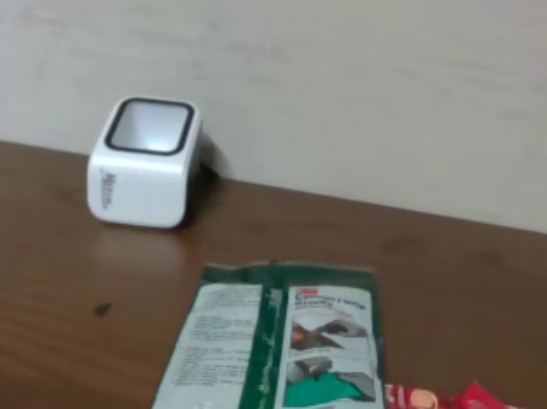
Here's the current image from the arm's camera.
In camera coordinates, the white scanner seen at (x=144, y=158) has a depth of 19.6 inches.
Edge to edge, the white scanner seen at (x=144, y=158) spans 3.7 inches.
